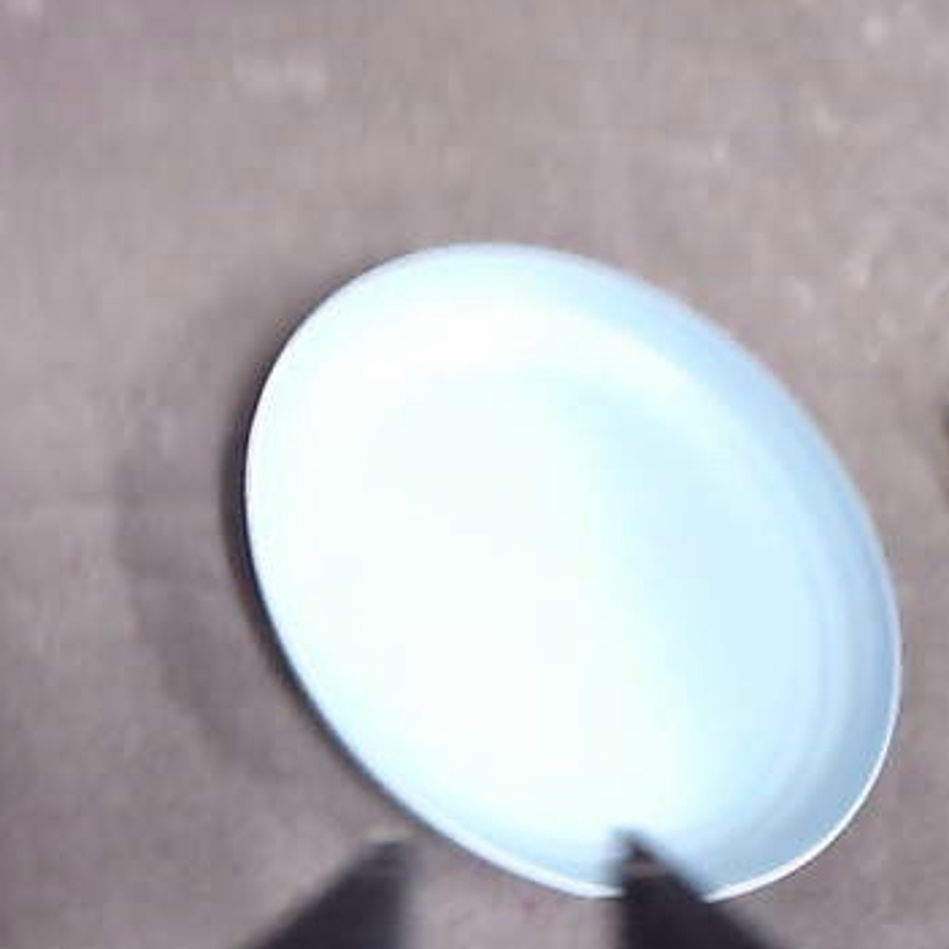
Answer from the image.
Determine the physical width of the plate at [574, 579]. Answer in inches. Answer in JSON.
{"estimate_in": 7.8}
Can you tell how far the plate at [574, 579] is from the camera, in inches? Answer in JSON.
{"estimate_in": 14.1}
